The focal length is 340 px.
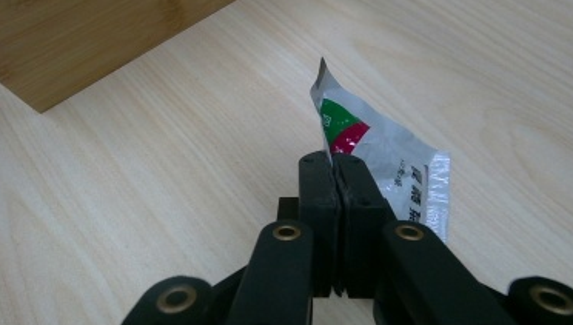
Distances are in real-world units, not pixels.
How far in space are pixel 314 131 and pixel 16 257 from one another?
0.443ft

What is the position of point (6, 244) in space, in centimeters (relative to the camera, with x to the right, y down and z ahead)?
(-11.4, 3.3, 14.2)

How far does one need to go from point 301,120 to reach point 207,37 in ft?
0.252

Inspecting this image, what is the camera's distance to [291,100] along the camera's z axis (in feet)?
0.550

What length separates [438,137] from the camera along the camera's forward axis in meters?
0.155

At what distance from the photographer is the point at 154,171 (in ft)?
0.504

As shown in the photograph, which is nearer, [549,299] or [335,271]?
[549,299]

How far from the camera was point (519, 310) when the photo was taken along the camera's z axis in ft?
0.176

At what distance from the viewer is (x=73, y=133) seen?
0.164 m

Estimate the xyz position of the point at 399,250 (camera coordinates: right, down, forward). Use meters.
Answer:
(0.022, 0.017, 0.065)

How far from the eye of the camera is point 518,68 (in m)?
0.171

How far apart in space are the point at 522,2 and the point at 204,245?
22.6 cm

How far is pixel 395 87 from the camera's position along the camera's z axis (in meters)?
0.169

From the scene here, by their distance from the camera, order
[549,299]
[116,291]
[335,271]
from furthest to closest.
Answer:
[116,291] > [335,271] > [549,299]

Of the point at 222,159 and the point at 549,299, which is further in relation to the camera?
the point at 222,159

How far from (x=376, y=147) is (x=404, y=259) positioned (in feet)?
0.268

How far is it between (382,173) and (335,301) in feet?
0.171

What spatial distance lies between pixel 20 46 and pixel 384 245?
166 mm

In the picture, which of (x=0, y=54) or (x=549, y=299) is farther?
(x=0, y=54)

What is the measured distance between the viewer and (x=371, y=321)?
4.83 inches

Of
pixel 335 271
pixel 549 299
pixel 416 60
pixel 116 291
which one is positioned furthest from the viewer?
pixel 416 60

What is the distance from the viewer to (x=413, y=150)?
0.141 m

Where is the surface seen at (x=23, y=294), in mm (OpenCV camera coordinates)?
(-101, 51, 133)
